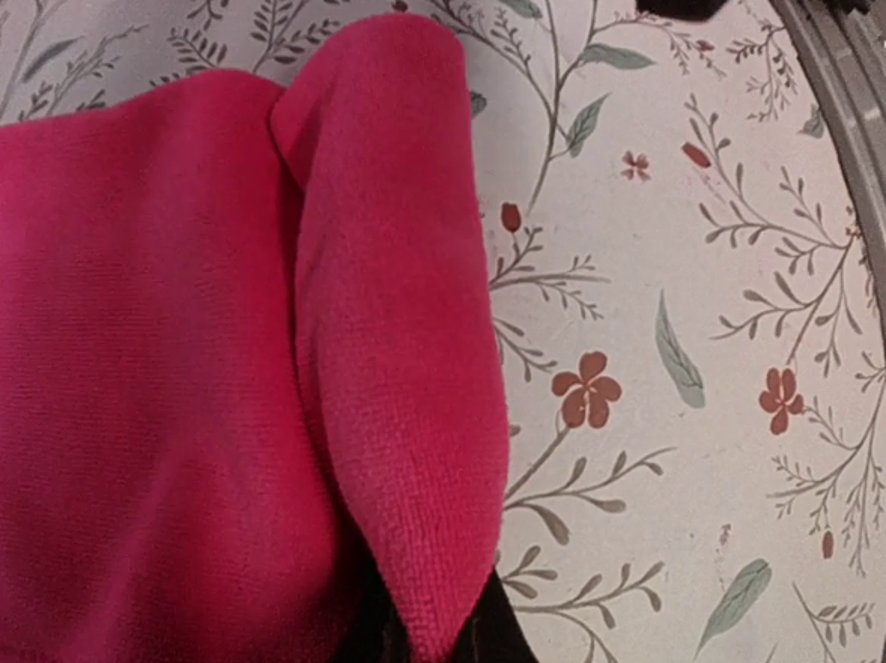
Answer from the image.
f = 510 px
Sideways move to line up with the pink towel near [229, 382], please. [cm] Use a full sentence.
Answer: The lateral offset of the pink towel from the gripper fingertips is 3.8 cm left.
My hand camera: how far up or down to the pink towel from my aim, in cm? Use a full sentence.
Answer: The up/down offset of the pink towel from the tool axis, in the gripper's frame, is 3.4 cm up.
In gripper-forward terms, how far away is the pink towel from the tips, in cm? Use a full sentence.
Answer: The forward offset of the pink towel from the gripper's fingertips along the tool axis is 1.3 cm.
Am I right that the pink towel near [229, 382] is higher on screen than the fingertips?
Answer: Yes.
